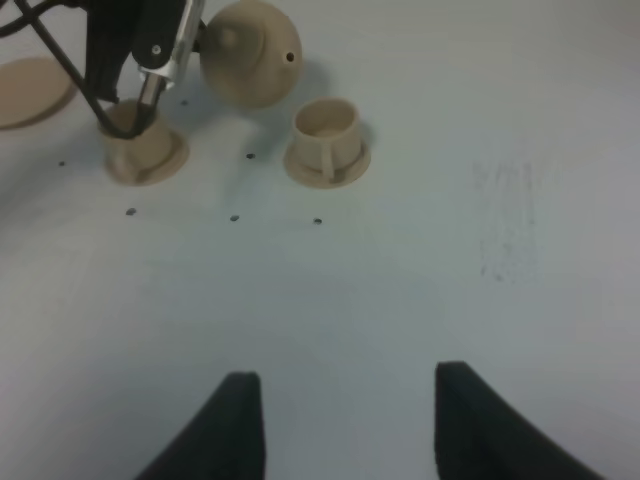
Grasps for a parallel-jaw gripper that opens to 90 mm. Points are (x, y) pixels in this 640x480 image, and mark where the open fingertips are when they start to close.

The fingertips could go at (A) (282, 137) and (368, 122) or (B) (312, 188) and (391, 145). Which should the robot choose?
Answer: A

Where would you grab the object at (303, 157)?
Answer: [[283, 150], [373, 139]]

